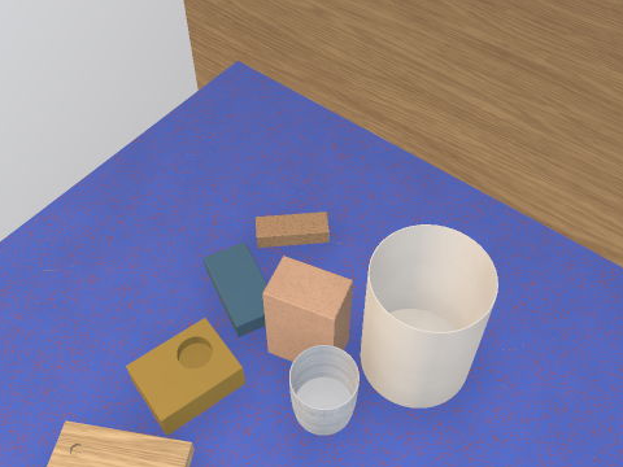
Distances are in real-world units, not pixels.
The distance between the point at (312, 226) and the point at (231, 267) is 101 mm.
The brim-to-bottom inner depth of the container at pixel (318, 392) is 58 mm.
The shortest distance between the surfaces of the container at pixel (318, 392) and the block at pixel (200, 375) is 48 mm.
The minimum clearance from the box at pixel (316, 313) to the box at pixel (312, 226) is 90 mm.
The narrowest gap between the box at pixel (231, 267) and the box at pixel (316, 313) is 4 mm.
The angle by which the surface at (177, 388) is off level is 0 deg.
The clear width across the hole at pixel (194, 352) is 34 mm.
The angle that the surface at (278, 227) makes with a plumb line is 90 deg.
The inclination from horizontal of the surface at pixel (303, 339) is 90 deg.
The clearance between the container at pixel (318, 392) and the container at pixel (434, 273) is 20 mm.
